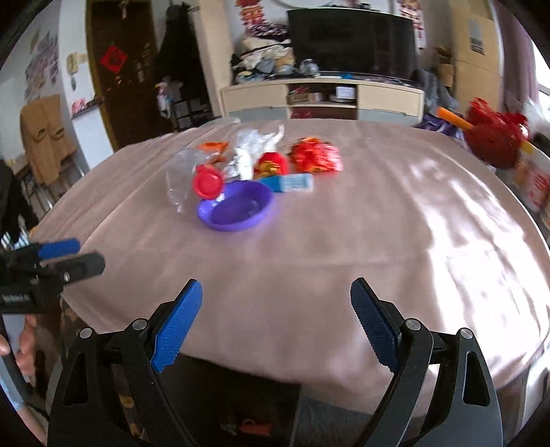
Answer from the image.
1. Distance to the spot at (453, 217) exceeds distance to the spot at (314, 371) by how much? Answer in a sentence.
The additional distance from the camera to the spot at (453, 217), beyond the spot at (314, 371), is 2.7 inches.
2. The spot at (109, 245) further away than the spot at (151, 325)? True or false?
true
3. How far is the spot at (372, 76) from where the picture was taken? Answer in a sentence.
The camera sees the spot at (372, 76) at a depth of 47.7 inches.
